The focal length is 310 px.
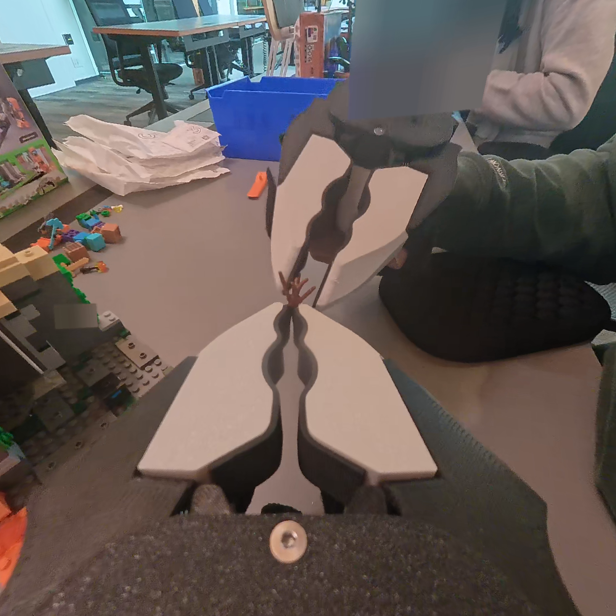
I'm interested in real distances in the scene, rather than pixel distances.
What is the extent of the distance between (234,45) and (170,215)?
458.1 centimetres

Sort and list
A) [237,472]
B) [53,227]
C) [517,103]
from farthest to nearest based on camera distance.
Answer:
1. [517,103]
2. [53,227]
3. [237,472]

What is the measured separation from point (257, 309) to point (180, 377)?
20.1 centimetres

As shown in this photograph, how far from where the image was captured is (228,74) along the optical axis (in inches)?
174.16

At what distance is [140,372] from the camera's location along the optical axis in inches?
8.81

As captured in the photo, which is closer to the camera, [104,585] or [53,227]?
[104,585]

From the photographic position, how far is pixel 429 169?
0.559ft

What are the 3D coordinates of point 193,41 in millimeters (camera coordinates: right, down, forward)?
(-978, -2224, 2723)

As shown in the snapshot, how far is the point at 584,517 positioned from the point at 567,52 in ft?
2.847

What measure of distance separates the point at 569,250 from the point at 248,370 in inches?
12.84

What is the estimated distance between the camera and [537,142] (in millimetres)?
800

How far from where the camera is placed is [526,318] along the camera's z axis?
0.255 m

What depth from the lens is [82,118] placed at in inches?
19.55

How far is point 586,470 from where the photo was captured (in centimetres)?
18.7

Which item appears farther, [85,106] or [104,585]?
[85,106]

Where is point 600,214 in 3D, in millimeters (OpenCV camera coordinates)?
(244, -76, 278)

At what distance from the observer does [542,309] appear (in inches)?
10.37

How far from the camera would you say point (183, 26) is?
9.046 feet

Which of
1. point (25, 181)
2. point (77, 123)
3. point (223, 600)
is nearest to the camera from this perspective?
point (223, 600)

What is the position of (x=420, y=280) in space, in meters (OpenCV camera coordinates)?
(0.101, -0.022, 0.290)

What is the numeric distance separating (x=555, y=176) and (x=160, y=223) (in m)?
0.415

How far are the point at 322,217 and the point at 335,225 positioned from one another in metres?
0.044

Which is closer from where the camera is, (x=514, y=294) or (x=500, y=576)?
(x=500, y=576)
